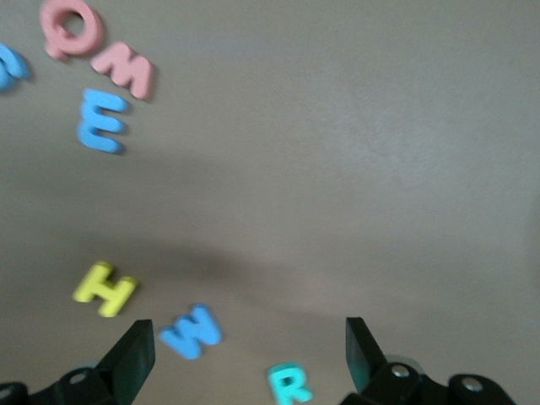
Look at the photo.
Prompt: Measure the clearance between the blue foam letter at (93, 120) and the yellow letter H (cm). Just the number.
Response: 8

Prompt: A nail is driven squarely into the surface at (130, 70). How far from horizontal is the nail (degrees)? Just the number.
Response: 88

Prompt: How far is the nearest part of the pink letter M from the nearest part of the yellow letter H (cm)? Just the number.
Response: 11

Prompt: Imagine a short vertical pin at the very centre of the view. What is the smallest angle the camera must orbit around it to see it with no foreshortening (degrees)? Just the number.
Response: 80

